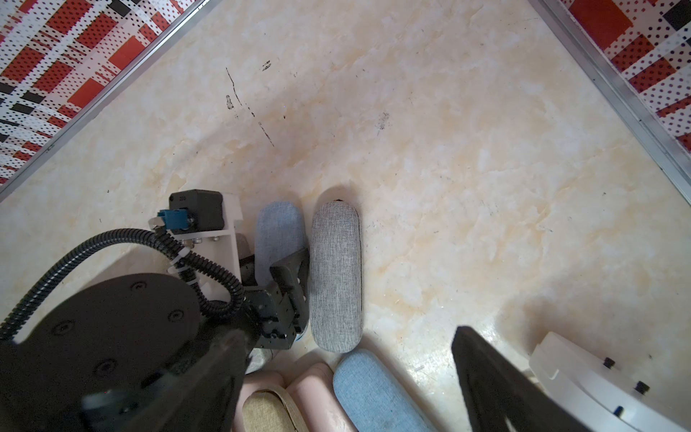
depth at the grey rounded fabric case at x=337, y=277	27.8 centimetres.
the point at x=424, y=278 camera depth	28.7 centimetres.
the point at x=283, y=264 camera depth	24.2 centimetres.
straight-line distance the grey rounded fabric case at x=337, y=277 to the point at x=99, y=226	43.9 centimetres.
